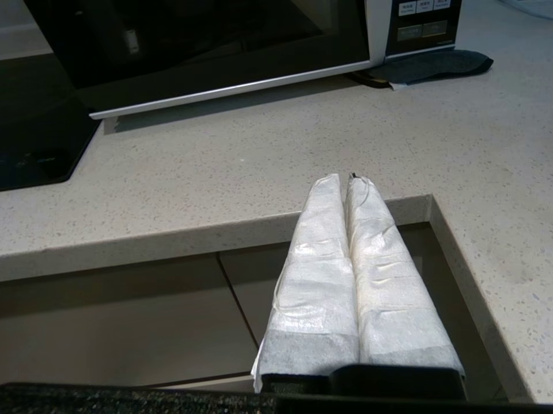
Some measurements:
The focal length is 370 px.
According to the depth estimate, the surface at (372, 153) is 15.4 inches from the camera.
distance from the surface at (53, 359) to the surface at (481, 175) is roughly 20.7 inches
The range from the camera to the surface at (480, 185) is 13.2 inches.
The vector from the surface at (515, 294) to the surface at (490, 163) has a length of 5.9 inches.
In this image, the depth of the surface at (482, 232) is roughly 11.8 inches.
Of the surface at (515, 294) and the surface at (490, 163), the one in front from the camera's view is the surface at (515, 294).
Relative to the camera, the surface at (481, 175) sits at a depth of 13.6 inches.
